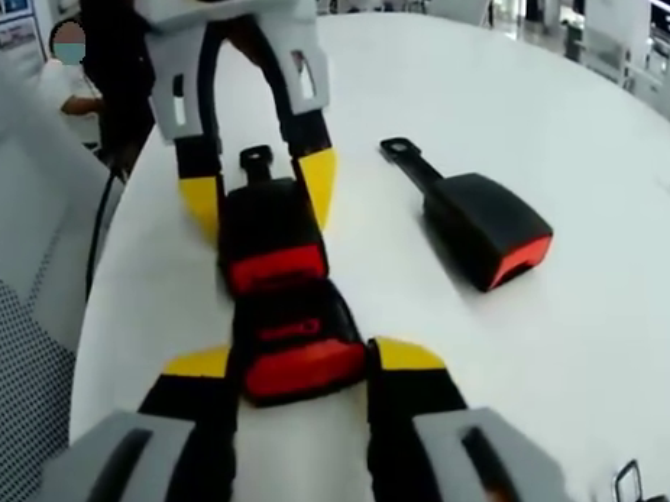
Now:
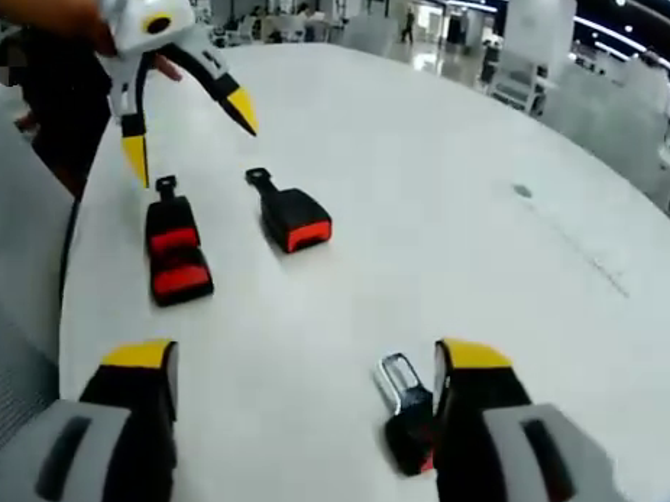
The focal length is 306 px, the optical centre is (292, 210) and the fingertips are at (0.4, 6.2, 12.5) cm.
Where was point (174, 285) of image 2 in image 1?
[288, 384]
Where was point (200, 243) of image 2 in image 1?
[328, 272]
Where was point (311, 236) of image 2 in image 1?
[525, 260]
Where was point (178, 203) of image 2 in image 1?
[282, 189]
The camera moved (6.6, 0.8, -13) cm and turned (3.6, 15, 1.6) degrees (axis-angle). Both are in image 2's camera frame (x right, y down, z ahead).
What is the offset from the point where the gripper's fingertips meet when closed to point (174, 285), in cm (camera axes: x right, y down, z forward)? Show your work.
Match in image 1: (288, 384)
Lens distortion: large, but it has little effect on this depth
Without the rotation = (288, 384) rotated by (-3.6, -15, -1.6) degrees = (209, 419)
Shift in y = 419 - 285 = 134 px
Pixels from centre = 419 - 210 = 209 px
Depth = (focal length * move down - pixels from centre * move ahead) / shift = (306 * 0.8 - 209 * (-13)) / 134 = (244.8 - (-2717)) / 134 = 2961.8 / 134 = 22.1 cm
Right of the camera: about -9.2 cm
Down from the camera: about 5.8 cm
From the fingertips = (right, down, depth) - fingertips = (-9.2, 5.8, 22.1) - (0.4, 6.2, 12.5) = (-9.6, -0.4, 9.6) cm
Between the fingers? no
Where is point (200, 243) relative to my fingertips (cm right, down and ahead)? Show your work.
Match in image 1: (328, 272)
Lens distortion: small
Without the rotation = (328, 272) rotated by (-3.6, -15, -1.6) degrees = (249, 293)
Shift in y = 293 - 243 = 50 px
Pixels from centre = 293 - 210 = 83 px
Depth = (focal length * move down - pixels from centre * move ahead) / shift = (306 * 0.8 - 83 * (-13)) / 50 = (244.8 - (-1079)) / 50 = 1323.8 / 50 = 26.5 cm
Right of the camera: about -8.2 cm
Down from the camera: about 3.0 cm
From the fingertips = (right, down, depth) - fingertips = (-8.2, 3.0, 26.5) - (0.4, 6.2, 12.5) = (-8.6, -3.2, 14.0) cm
Between the fingers? no
